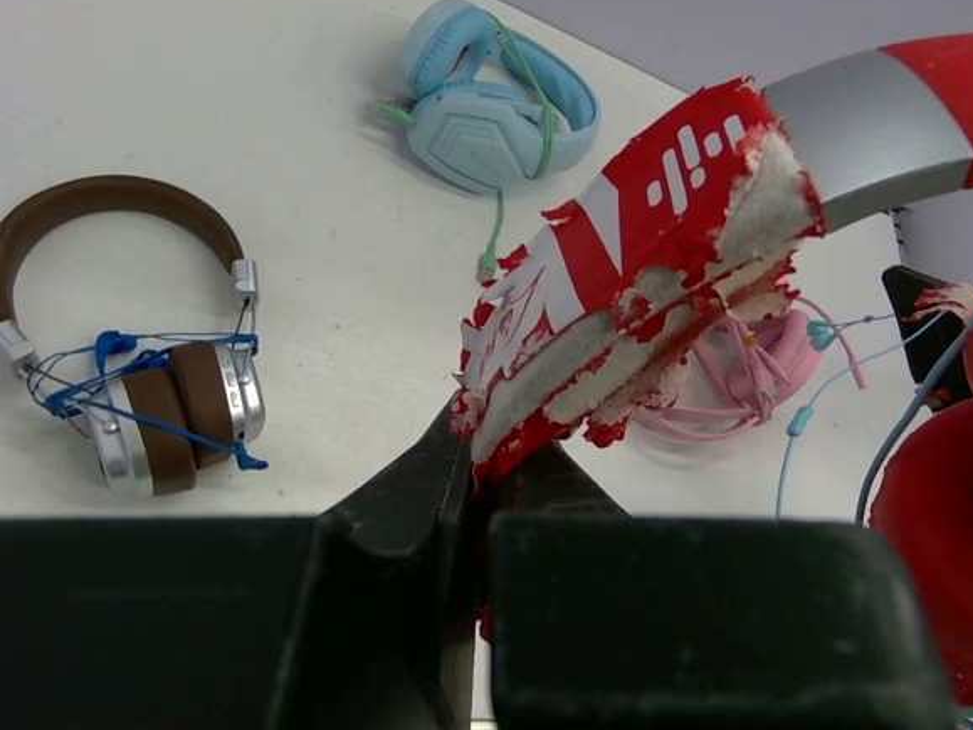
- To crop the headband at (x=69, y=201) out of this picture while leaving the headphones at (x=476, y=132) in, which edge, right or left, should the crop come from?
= left
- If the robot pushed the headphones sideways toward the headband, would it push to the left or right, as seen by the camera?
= left
